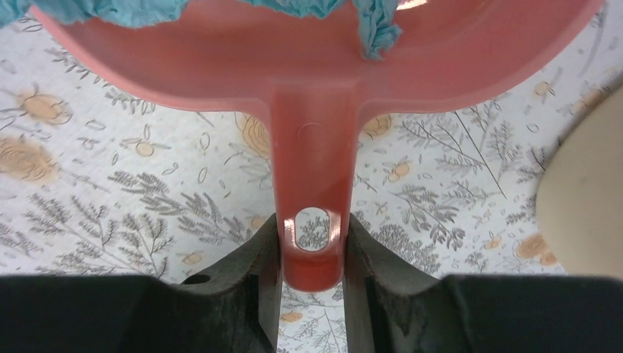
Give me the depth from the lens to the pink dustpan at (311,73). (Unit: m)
Around 0.090 metres.
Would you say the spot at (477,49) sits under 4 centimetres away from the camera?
no
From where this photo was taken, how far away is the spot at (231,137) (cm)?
About 18.2 centimetres from the camera.
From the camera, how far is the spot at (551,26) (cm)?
Somewhere near 8.0 centimetres.
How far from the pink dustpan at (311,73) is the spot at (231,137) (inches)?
4.1 inches or so.
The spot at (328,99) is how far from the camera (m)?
The camera is 0.090 metres from the spot at (328,99).
